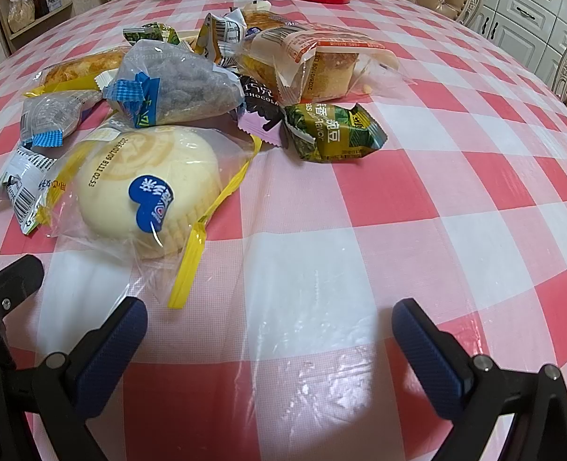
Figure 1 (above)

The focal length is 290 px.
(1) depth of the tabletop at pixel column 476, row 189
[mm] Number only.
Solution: 159
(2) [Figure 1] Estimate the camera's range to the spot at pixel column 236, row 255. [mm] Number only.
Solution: 128
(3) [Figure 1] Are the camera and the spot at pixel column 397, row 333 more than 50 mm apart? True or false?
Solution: true
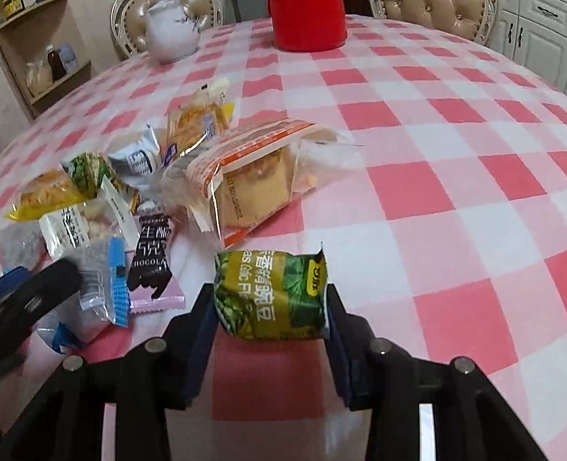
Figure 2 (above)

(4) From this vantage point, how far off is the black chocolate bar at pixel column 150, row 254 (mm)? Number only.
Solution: 156
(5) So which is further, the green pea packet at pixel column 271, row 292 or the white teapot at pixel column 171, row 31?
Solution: white teapot
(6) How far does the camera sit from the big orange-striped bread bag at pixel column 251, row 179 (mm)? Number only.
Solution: 161
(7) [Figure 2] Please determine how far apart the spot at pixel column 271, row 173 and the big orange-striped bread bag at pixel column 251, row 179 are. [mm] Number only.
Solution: 13
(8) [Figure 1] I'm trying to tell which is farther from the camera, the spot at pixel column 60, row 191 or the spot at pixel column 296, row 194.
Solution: spot at pixel column 296, row 194
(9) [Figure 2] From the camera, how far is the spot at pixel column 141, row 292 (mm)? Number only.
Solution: 145
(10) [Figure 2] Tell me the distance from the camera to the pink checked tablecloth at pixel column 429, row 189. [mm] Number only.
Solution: 189
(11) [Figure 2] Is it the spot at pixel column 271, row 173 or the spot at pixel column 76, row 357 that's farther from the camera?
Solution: spot at pixel column 271, row 173
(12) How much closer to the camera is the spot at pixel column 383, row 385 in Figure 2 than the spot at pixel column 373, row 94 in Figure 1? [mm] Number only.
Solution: 150
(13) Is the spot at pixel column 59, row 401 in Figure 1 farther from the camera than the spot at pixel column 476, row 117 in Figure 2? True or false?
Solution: false
